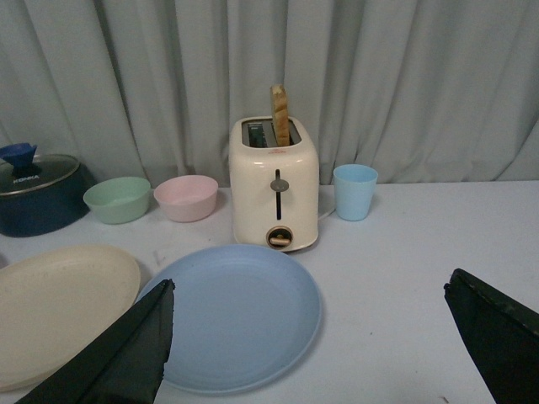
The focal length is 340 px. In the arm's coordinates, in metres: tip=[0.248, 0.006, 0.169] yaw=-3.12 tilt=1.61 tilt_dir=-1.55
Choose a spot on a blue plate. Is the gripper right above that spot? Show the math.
Blue plate: at (248, 303)
Going straight down, the gripper lands: below the picture
Error right in the picture ≈ -0.045 m
Error up in the picture ≈ 0.256 m
Picture right, in the arm's axes = (cos(yaw), sin(yaw)) = (cos(-3.12), sin(-3.12)) = (-1.000, -0.022)
Picture up, in the arm's axes = (-sin(yaw), cos(yaw)) = (0.022, -1.000)
Move = error right × picture right + error up × picture up = -0.045 × (-1.000, -0.022) + 0.256 × (0.022, -1.000) = (0.051, -0.255) m
Target = tip + move = (0.248, 0.006) + (0.051, -0.255) = (0.299, -0.249) m
Length of the move = √(0.051² + (-0.255)²) = 0.260 m
Lined up (within 0.02 m)? 0.260 ≥ 0.02, so no
